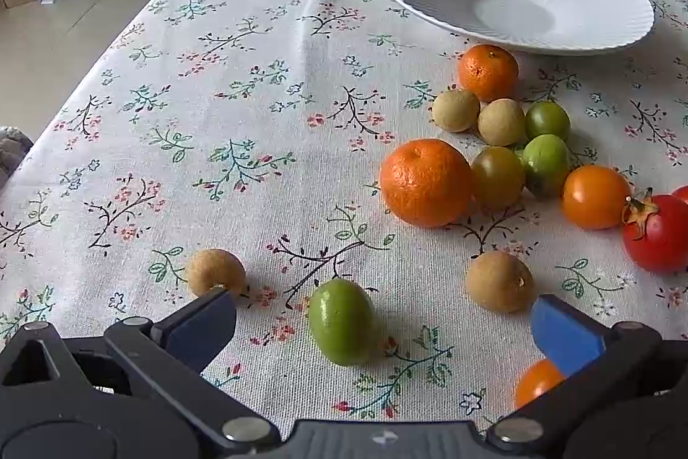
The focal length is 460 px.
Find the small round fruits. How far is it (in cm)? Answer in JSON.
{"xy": [500, 281], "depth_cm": 18.1}
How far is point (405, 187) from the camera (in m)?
0.20
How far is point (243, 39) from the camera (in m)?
0.33
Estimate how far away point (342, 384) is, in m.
0.17
